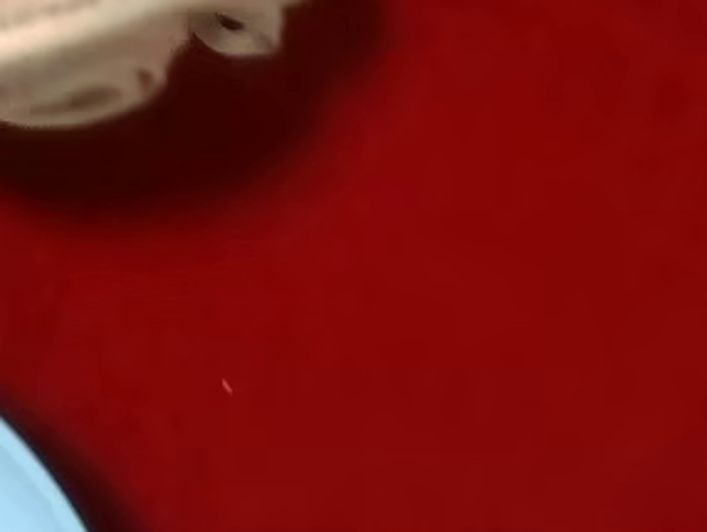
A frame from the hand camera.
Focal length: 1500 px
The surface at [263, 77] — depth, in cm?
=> Around 33.4 centimetres.
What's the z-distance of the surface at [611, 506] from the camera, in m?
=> About 0.344 metres.
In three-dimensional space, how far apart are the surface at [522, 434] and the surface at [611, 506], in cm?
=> That's roughly 2.6 centimetres.
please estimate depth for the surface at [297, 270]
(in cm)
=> 33.6 centimetres.
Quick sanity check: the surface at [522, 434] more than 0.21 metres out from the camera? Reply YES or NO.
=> YES.
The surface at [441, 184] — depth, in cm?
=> It's roughly 33.9 centimetres from the lens.
